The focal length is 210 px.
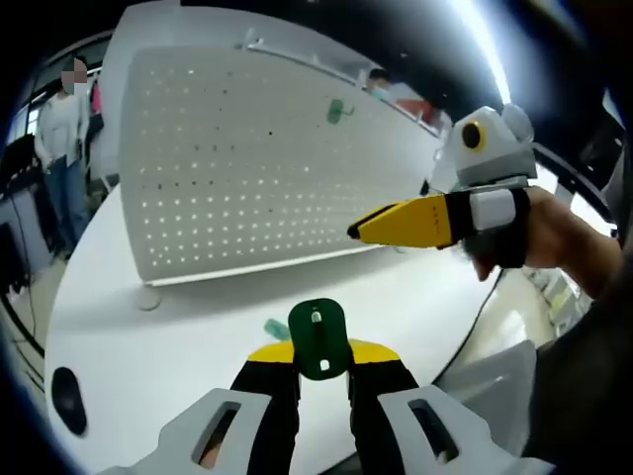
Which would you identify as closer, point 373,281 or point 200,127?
point 200,127

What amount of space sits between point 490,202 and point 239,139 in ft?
0.943

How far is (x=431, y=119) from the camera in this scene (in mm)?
3636

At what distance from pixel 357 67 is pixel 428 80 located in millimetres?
1431

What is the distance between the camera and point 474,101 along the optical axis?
2.378 meters

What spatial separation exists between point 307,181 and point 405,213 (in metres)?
0.278

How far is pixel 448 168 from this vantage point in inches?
156.56

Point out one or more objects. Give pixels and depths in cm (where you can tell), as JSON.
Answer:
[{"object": "table", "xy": [148, 366]}, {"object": "white perforated mounting plate", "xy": [237, 168], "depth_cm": 27.4}, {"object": "green hook assembly", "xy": [317, 338], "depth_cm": 8.6}]

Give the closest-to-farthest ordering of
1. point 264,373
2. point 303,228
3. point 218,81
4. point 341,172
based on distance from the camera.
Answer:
1. point 264,373
2. point 218,81
3. point 341,172
4. point 303,228

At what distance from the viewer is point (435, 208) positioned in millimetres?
96

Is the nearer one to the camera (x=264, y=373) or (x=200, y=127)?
(x=264, y=373)

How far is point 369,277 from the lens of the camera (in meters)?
0.481

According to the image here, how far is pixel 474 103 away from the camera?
8.031 ft

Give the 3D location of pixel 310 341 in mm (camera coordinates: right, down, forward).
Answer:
(-4, 44, 86)

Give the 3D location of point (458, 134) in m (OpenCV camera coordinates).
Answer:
(0.123, -0.096, 0.138)

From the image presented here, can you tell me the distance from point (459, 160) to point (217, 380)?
1.185ft

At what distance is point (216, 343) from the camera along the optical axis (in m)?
0.246

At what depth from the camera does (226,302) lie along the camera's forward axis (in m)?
0.316
